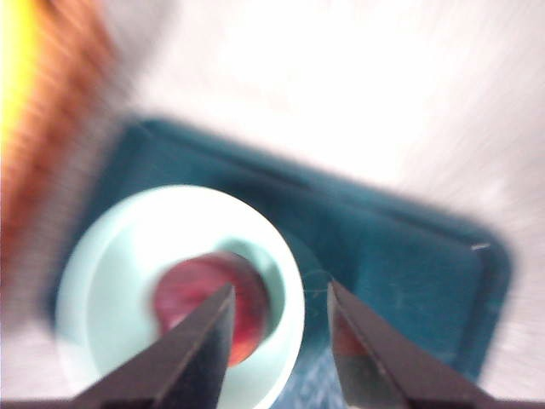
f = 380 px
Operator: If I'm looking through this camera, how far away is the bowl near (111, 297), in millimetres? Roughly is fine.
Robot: 218 millimeters
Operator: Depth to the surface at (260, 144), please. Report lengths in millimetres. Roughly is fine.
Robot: 253 millimeters
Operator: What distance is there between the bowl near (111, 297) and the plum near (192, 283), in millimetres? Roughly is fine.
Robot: 61 millimeters
